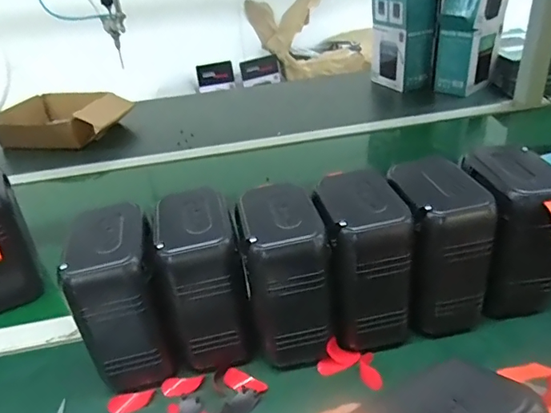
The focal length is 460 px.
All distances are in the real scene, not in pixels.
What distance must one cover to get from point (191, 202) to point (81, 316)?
0.144 m

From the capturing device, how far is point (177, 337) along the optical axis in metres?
0.438

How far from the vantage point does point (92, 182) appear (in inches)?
43.76

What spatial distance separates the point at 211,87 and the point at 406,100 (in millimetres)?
1575

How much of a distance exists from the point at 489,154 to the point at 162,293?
1.176 ft

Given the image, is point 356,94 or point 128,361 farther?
point 356,94

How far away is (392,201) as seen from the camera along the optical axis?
0.426m

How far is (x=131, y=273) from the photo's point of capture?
1.291ft

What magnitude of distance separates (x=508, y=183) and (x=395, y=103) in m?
0.815

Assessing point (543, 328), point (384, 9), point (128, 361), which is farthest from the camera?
point (384, 9)

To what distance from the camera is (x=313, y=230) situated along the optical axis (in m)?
0.404

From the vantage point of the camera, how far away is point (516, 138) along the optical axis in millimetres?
1060

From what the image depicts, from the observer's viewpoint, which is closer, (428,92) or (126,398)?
(126,398)

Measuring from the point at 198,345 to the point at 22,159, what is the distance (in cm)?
81.1

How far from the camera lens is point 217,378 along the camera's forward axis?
0.449 metres

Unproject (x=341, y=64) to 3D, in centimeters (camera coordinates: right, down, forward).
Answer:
(33.0, -71.1, 231.0)

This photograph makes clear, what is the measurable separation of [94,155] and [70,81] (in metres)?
1.563

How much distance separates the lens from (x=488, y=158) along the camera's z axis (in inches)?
18.92

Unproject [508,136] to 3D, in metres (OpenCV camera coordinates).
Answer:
(0.539, -0.162, 1.067)

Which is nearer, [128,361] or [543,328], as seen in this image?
[128,361]

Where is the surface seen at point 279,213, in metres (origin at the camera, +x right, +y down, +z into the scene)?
(0.004, 0.006, 0.426)

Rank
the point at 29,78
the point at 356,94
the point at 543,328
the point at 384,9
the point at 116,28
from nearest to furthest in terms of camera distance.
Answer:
the point at 543,328, the point at 116,28, the point at 384,9, the point at 356,94, the point at 29,78

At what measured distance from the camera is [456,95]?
3.690 ft
